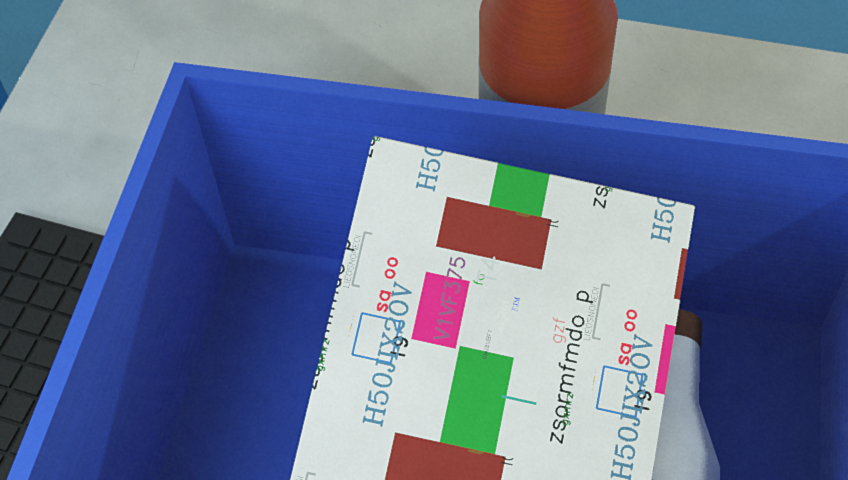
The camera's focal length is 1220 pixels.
Operator: Is the distance from the camera to point (x=340, y=215) smaller than the distance from the camera to point (x=502, y=284)? Reply YES or NO.
Robot: NO
Operator: What's the camera's distance to point (x=491, y=138)? Use cm.
Robot: 67.1 cm
Operator: Point (x=448, y=150) — depth? Use cm.
Robot: 68.7 cm
Operator: Determine whether point (x=314, y=370) or point (x=103, y=357) is closer to the camera.
Robot: point (x=103, y=357)
Operator: Estimate the distance between the camera and point (x=811, y=426). Use cm.
Robot: 72.8 cm
Operator: Estimate the true distance between point (x=448, y=150) and point (x=314, y=370). Use cm.
Robot: 17.1 cm
Operator: Give me the direct distance from point (x=502, y=284) to point (x=811, y=426). Use cm.
Robot: 26.9 cm
